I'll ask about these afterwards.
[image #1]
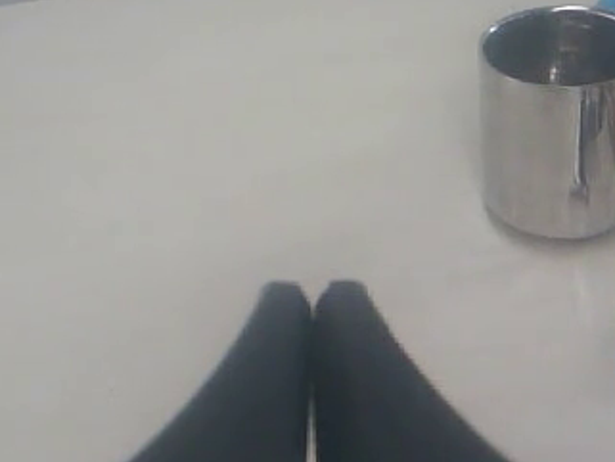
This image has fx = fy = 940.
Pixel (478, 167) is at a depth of 43 cm.
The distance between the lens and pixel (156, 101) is 52 cm.
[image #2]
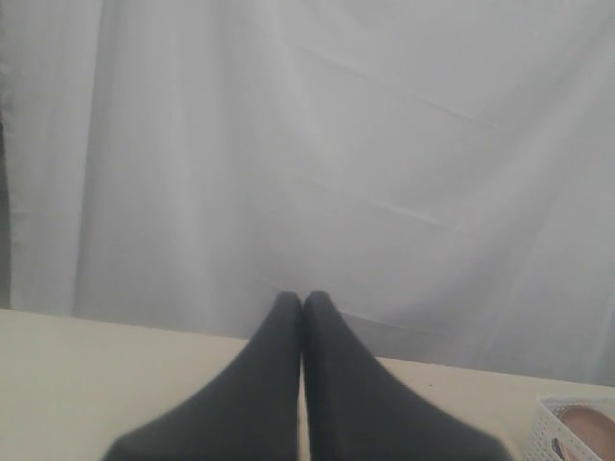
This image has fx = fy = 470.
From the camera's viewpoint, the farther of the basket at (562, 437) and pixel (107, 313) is pixel (107, 313).
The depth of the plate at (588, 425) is 62 cm.
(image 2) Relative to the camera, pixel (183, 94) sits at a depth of 92 cm.
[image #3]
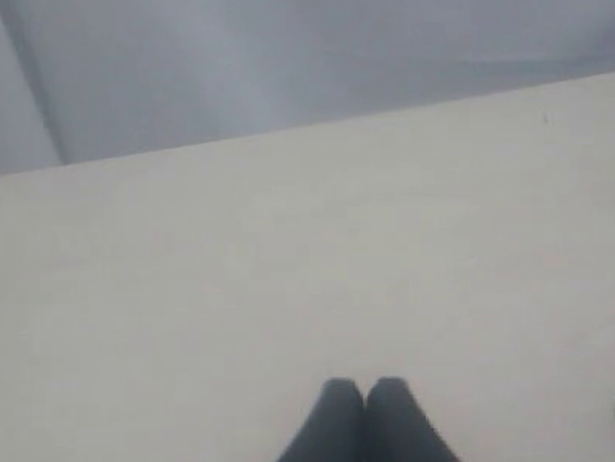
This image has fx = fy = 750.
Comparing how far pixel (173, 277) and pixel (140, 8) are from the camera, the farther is pixel (140, 8).
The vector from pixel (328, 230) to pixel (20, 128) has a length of 56 cm.
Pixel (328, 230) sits 52 cm from the camera.
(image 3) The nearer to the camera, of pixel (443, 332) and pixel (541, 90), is pixel (443, 332).
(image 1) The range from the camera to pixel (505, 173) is 37 cm.
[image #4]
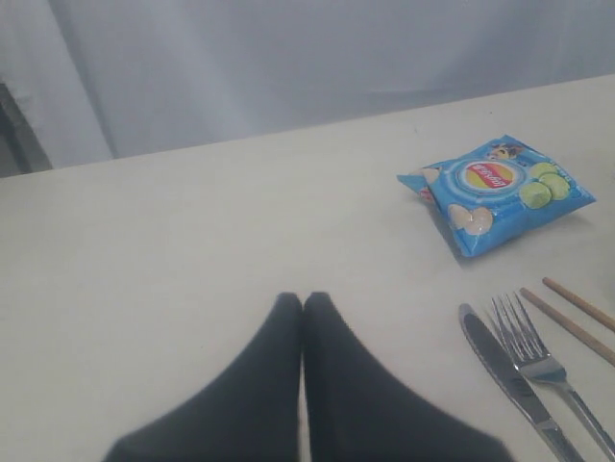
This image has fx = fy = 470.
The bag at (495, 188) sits 40 cm from the camera.
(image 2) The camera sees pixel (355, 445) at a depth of 5 cm.
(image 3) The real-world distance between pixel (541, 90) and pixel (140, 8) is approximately 44 cm.
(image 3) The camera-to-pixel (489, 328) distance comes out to 41 cm.
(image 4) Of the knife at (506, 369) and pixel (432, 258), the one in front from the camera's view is the knife at (506, 369).
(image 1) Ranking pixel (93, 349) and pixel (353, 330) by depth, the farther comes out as pixel (93, 349).
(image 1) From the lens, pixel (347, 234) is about 41 cm away.
